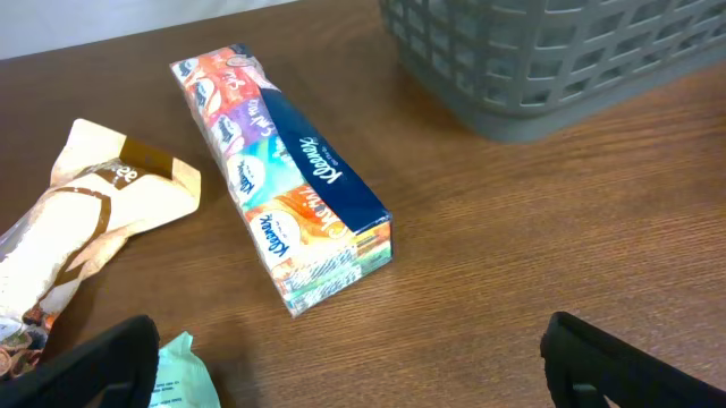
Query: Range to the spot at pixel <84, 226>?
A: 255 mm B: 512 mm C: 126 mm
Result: A
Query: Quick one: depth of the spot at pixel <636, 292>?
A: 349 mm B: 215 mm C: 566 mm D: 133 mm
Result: B
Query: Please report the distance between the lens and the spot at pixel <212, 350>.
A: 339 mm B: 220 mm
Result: B
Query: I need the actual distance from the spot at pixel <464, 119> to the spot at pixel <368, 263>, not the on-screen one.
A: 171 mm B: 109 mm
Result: A
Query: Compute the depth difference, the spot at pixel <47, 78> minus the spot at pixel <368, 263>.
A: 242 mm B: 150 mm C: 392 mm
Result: A
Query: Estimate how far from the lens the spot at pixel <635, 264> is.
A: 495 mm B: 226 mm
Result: B
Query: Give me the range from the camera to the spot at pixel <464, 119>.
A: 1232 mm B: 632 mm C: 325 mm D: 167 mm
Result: C
